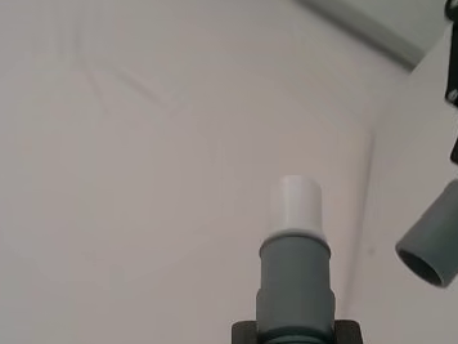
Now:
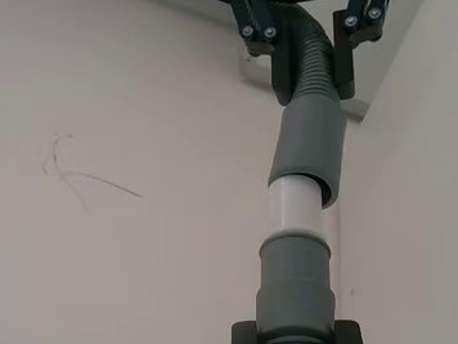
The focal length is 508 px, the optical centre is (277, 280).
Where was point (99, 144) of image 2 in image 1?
[134, 44]
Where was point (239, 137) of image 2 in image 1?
[285, 63]
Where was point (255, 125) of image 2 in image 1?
[303, 53]
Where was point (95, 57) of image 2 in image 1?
out of view
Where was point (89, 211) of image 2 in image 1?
[113, 116]
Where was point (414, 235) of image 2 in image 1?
out of view
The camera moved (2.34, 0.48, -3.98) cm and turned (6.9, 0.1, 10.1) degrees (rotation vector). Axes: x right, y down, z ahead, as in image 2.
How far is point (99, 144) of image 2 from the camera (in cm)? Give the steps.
Same point in image 1: (134, 44)
Lens distortion: small
Corrected for the turn = (134, 44) rotated by (-6.9, -0.1, -10.1) degrees = (107, 141)
Disparity in x = 107 − 99 = 8 px, too small to triangulate
Depth ≈ 73.4 cm
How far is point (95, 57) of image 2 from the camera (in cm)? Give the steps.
Same point in image 1: out of view, so can't triangulate
Depth ≈ 83.7 cm
